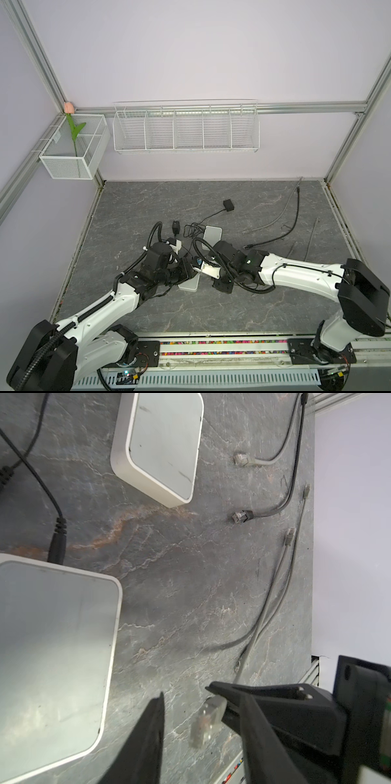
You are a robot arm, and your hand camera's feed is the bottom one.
the power lead located at (57, 540) z-depth: 13 centimetres
the white switch located at (32, 664) z-depth: 11 centimetres
pixel (48, 652) z-depth: 12 centimetres
pixel (188, 681) z-depth: 24 centimetres
pixel (149, 771) z-depth: 7 centimetres
pixel (222, 767) z-depth: 29 centimetres
the power lead located at (57, 540) / pixel (188, 681) distance: 18 centimetres
